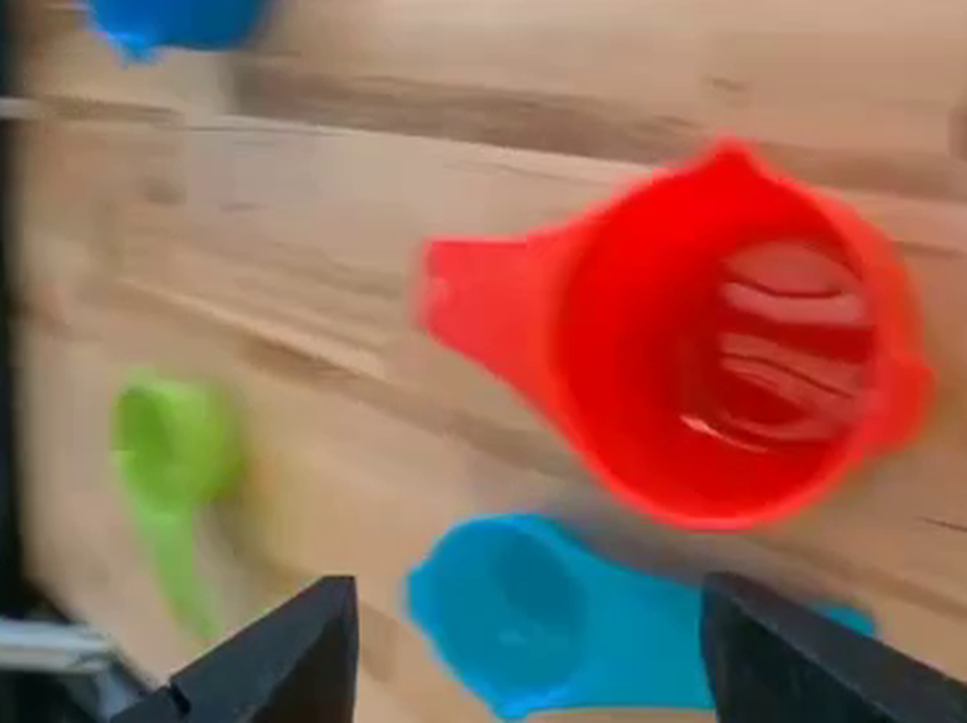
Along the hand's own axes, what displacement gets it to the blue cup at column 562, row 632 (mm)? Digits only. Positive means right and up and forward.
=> (22, -91, 140)
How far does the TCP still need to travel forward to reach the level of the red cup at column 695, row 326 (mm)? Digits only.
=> 134
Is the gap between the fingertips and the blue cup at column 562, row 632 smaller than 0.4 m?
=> yes
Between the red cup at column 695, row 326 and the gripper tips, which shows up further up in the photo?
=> the red cup at column 695, row 326
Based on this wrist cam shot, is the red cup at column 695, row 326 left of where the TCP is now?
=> no
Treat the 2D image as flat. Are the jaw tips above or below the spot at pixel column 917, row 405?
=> below
